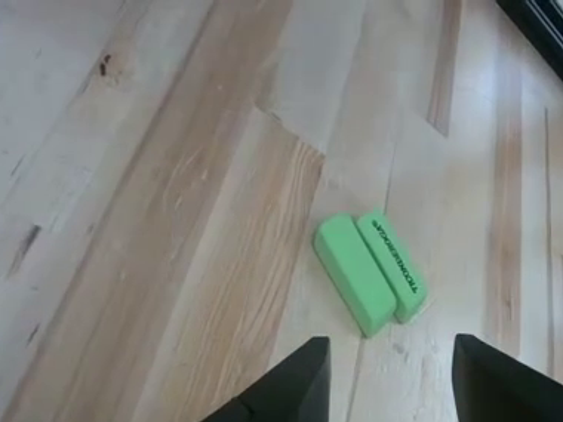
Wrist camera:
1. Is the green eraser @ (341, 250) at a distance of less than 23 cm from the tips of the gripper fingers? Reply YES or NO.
YES
